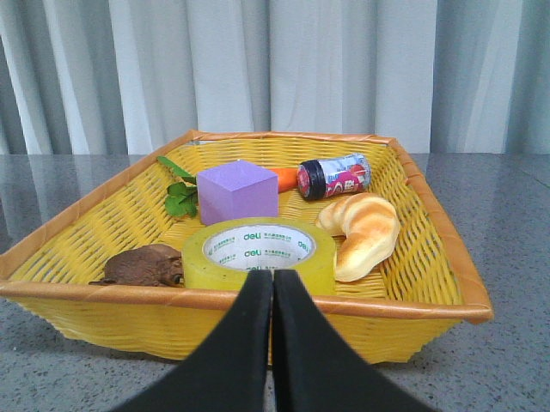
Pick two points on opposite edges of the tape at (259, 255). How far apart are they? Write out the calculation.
Actual span ≈ 10.3 cm
Edges: (182, 250), (332, 258)
Span in the image = √((332 - 182)² + (258 - 250)²) = 150 px
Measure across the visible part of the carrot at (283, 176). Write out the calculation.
Actual span ≈ 2.9 cm
Edges: (283, 191), (284, 168)
Span in the image = √((284 - 283)² + (191 - 168)²) = 23 px
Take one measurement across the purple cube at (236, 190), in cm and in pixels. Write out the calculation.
Actual span ≈ 8.1 cm
Edges: (198, 195), (277, 186)
Span in the image = √((277 - 198)² + (195 - 186)²) = 80 px
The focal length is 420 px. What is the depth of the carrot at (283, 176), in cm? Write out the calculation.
Depth = focal length · actual span / span in the image = 420 · 2.9 / 23 = 53.0 cm
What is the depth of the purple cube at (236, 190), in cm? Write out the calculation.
Depth = focal length · actual span / span in the image = 420 · 8.1 / 80 = 42.5 cm
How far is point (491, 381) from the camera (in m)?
0.256
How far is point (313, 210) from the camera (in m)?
0.484
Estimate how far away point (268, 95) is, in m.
0.727
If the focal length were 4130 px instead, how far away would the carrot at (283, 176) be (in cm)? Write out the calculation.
Depth = focal length · actual span / span in the image = 4130 · 2.9 / 23 = 520.7 cm
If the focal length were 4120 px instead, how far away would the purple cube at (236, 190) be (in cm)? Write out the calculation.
Depth = focal length · actual span / span in the image = 4120 · 8.1 / 80 = 417.1 cm
